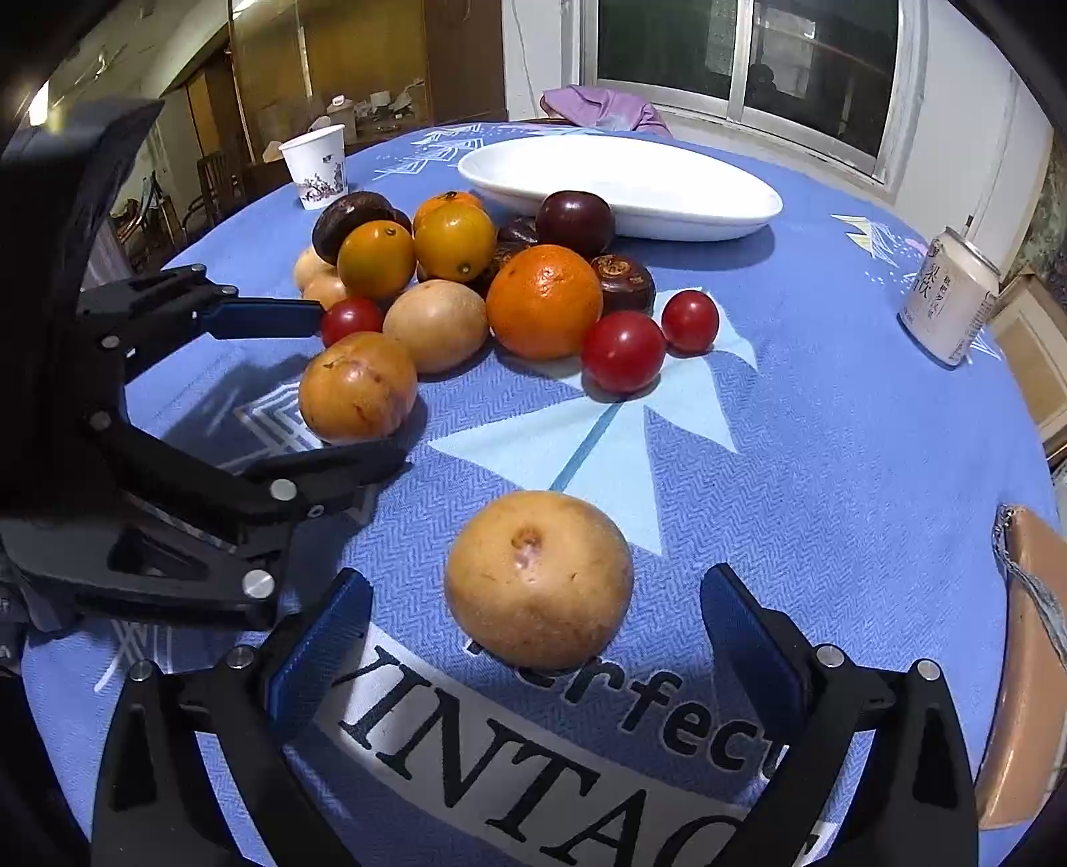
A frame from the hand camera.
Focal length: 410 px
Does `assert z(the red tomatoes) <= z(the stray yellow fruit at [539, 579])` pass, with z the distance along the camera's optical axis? No.
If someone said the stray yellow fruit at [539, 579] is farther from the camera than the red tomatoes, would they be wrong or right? Wrong.
